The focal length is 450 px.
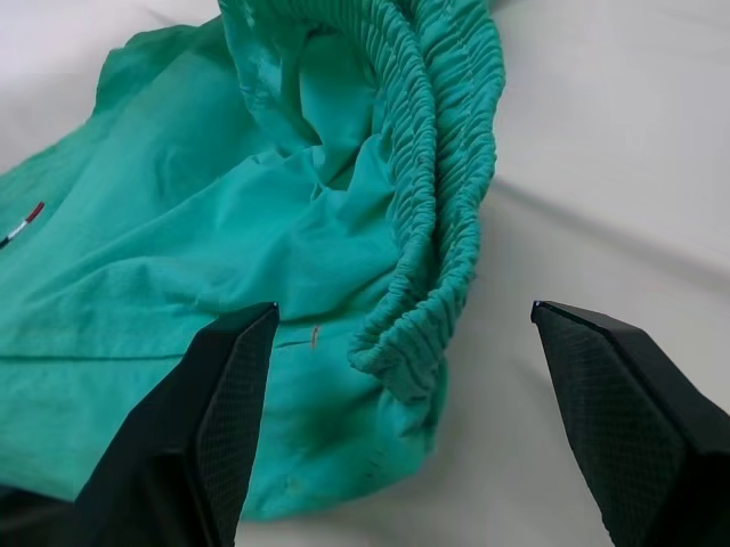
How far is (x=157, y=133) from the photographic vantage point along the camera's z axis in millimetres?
197

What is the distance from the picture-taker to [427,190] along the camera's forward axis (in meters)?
0.088

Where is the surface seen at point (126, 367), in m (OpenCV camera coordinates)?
(-0.076, 0.031, 0.146)

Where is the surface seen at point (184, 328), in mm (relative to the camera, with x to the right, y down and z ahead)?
(-57, 18, 145)

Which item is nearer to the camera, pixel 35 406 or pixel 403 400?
pixel 403 400

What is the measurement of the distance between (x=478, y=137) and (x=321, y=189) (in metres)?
0.081

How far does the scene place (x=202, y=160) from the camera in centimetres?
19.2

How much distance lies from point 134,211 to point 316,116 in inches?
3.44

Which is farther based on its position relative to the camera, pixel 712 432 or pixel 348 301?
pixel 348 301

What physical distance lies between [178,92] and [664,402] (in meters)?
0.215

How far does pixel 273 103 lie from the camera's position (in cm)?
16.9

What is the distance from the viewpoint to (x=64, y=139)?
0.246 metres

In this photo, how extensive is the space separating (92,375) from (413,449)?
11.1 centimetres

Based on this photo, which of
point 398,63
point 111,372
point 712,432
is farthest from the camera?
point 111,372

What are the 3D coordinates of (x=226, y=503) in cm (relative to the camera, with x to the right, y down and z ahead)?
(-2.0, 3.6, 6.9)

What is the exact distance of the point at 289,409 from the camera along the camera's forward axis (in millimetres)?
118

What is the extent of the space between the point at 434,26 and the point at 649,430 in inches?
3.59

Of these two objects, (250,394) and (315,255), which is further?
(315,255)

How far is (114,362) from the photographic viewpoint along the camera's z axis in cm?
14.7

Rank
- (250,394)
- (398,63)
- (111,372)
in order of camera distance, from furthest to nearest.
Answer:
(111,372)
(398,63)
(250,394)

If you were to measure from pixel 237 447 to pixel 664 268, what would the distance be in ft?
0.483

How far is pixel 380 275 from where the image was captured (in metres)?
0.125

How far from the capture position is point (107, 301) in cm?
15.4
